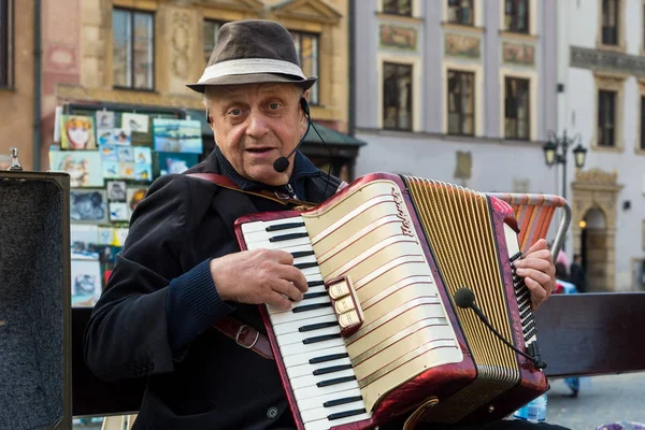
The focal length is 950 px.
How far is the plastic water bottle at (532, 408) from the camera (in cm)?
327.3
